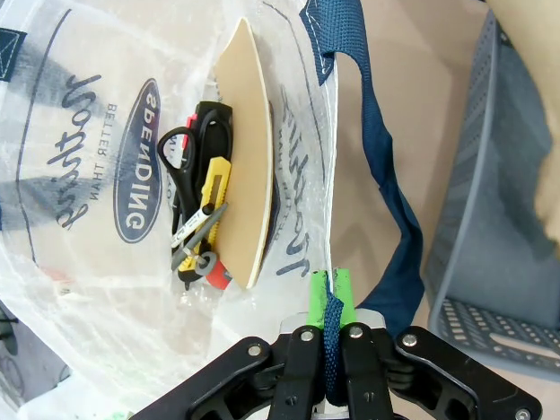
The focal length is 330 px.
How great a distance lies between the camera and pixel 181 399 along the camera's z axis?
2.98 inches

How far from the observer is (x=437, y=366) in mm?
81

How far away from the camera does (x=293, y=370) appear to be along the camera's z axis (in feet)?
0.285

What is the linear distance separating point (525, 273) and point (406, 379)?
26.4 cm

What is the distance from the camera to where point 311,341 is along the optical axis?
3.97 inches

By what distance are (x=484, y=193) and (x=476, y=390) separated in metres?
0.261

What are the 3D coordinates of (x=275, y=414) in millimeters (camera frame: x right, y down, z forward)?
(-1, 50, 70)

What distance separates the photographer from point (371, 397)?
0.073m

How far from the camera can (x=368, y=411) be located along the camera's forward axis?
6.7cm

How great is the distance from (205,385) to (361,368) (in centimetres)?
4.5

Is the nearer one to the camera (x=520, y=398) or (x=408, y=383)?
(x=520, y=398)

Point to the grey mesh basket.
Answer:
(494, 229)

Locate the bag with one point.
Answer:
(106, 130)

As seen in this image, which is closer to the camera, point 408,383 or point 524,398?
point 524,398

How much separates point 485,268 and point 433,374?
24.4 centimetres

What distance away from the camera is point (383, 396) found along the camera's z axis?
0.072 meters

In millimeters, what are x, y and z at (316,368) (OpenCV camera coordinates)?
(11, 46, 88)

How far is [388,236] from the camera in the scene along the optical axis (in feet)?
0.997

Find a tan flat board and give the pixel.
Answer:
(249, 176)
